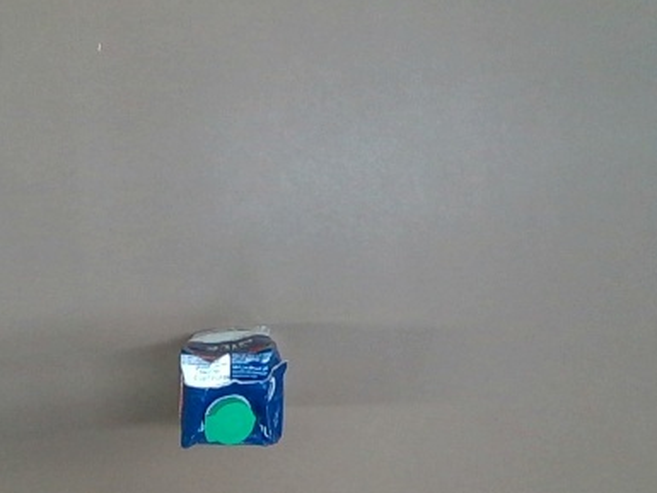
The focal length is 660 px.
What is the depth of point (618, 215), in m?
0.631
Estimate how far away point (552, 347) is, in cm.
64.3
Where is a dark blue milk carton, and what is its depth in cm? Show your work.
Position in the image: (231, 367)
Endpoints: (181, 387), (282, 387)
Size in the image = 282 - 181 = 101 px
Real size ≈ 7.1 cm
Distance = focal length * real size / size in the image = 660 * 7.1 / 101 = 46.4 cm
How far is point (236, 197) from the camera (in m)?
0.625
